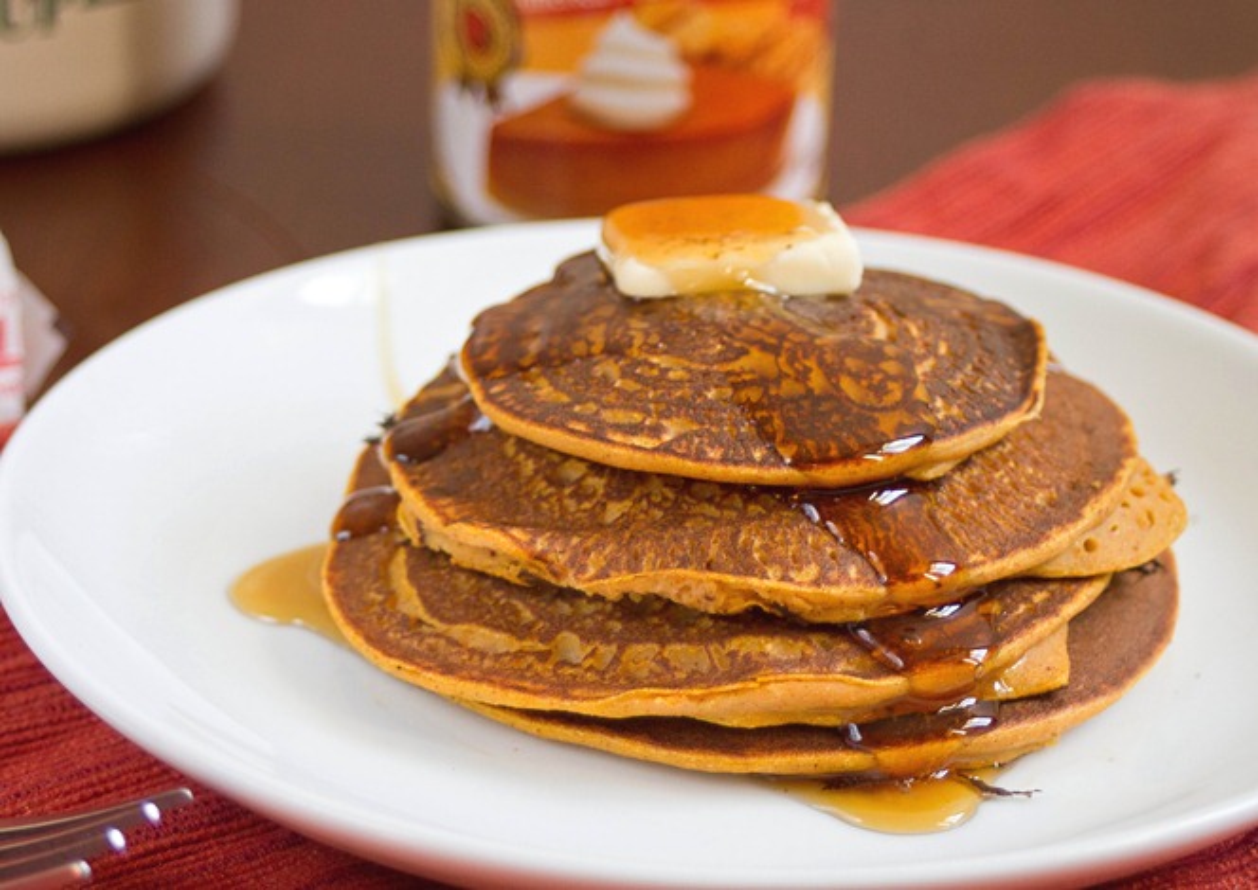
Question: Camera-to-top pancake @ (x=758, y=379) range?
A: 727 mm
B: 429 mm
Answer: B

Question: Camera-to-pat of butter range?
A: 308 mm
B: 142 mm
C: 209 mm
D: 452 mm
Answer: D

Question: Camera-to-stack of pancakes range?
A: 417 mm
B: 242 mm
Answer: A

